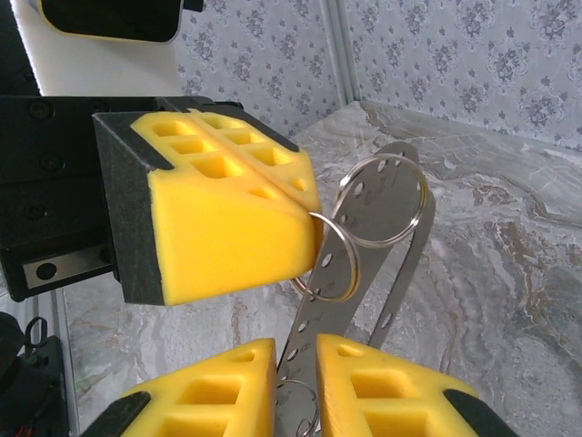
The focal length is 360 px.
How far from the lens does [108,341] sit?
472 millimetres

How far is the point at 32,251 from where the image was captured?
4.57 inches

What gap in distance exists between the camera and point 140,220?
3.45 inches

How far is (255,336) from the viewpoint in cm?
41.6

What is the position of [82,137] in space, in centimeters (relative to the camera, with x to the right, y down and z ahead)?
(-6.7, -2.6, 11.2)

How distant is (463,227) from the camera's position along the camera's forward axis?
45.3 cm

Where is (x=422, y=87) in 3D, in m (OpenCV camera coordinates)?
(0.258, -0.259, 0.699)

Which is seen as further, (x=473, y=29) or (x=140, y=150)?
(x=473, y=29)

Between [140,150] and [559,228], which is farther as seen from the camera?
[559,228]

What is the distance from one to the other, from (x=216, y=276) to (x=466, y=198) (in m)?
0.48

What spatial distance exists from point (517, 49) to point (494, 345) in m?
0.44

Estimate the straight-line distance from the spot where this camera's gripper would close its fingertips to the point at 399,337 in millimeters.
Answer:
306

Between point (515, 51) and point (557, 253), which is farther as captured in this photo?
point (515, 51)

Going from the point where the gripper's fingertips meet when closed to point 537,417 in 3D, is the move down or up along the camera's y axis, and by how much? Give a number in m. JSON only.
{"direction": "down", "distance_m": 0.124}

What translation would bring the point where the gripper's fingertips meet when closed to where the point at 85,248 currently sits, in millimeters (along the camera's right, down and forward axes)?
(-75, -25, 34)

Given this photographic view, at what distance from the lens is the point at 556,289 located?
1.168 feet

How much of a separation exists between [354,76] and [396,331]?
2.152ft

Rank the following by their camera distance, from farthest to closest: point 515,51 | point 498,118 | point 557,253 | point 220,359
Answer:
point 498,118 > point 515,51 > point 557,253 > point 220,359

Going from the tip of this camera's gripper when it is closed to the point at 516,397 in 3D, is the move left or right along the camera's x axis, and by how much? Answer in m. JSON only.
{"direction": "right", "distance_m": 0.188}

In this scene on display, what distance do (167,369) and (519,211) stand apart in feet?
1.55

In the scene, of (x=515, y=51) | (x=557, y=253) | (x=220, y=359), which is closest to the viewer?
(x=220, y=359)

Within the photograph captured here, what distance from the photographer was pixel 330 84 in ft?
2.78

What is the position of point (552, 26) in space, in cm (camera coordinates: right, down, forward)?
(34.8, -25.6, 47.0)

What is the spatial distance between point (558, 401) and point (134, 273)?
34.7 cm

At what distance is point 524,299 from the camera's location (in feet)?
1.18

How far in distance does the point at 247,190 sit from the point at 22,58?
13.6cm

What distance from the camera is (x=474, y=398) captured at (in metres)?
0.06
